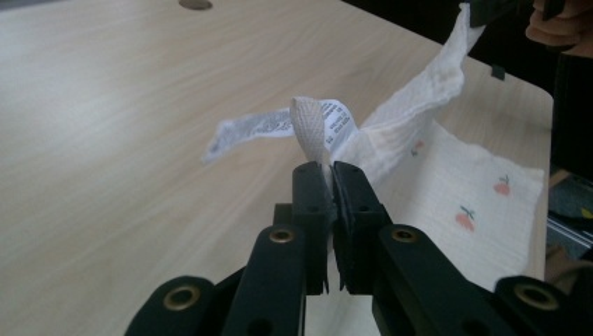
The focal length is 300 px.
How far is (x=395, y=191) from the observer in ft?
0.891

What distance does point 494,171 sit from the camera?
1.039 feet

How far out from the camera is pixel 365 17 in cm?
54.7

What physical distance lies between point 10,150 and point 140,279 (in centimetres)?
15.2

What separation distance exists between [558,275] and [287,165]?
1.025ft

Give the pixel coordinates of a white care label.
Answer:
(329, 129)

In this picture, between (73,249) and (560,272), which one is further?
(560,272)

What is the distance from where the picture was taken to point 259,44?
1.333 feet

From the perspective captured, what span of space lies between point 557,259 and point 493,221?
138 millimetres

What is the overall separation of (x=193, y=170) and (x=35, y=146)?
12.1cm

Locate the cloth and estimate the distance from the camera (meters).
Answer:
[449, 184], 0.292 meters

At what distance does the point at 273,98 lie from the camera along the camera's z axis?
1.088ft

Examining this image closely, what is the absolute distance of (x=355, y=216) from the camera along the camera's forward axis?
76 millimetres

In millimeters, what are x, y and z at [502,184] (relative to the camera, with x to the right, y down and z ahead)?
(210, 16, 307)

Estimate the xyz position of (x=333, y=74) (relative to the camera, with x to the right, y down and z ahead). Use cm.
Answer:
(4.7, -11.9, 38.8)

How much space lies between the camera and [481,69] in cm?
48.7

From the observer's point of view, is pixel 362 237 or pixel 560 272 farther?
pixel 560 272

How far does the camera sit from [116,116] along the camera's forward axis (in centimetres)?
27.1

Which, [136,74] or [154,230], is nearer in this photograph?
[154,230]
